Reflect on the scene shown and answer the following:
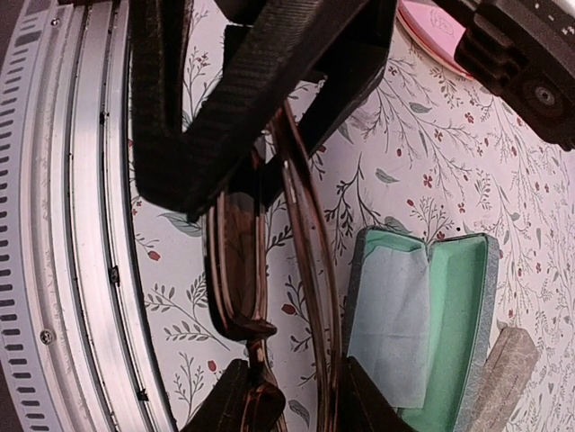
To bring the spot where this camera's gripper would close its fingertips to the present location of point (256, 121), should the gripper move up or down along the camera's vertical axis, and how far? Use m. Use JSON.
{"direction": "up", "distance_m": 0.069}

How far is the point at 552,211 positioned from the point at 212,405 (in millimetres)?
545

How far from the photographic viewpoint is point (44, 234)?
0.561 ft

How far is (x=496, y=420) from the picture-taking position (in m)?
0.223

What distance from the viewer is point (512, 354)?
24.5 cm

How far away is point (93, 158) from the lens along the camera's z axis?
0.193m

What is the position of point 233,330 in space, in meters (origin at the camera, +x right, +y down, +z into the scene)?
(-0.015, 0.032, 0.080)

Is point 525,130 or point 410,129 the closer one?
point 410,129

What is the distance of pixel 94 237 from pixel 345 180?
200 mm

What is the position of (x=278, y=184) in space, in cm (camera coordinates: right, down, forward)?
(-0.4, -1.1, 10.9)

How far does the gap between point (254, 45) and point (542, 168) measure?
21.33 inches

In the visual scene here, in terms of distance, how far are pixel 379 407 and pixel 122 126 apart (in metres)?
0.236

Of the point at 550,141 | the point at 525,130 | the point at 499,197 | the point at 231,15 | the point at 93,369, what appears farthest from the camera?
the point at 525,130

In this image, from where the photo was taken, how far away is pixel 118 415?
0.164 metres

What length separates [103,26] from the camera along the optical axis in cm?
21.1

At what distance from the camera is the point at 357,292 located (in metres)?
0.233

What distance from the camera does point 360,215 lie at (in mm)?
251

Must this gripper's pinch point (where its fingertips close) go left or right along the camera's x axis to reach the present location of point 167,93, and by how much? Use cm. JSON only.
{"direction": "left", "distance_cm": 2.6}

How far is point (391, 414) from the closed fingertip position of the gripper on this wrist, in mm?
41

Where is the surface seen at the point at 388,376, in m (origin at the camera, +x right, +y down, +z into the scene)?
(0.082, 0.133, 0.218)

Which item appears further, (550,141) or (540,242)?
(540,242)

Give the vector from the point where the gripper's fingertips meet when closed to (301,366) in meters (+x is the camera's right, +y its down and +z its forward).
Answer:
(0.008, 0.063, 0.119)

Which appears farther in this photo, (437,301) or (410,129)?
(410,129)

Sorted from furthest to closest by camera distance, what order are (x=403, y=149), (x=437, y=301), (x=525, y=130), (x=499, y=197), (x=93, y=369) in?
(x=525, y=130) > (x=499, y=197) > (x=403, y=149) > (x=437, y=301) > (x=93, y=369)

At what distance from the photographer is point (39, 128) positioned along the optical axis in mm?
180

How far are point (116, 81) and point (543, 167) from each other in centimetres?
59.1

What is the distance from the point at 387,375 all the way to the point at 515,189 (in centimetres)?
30.5
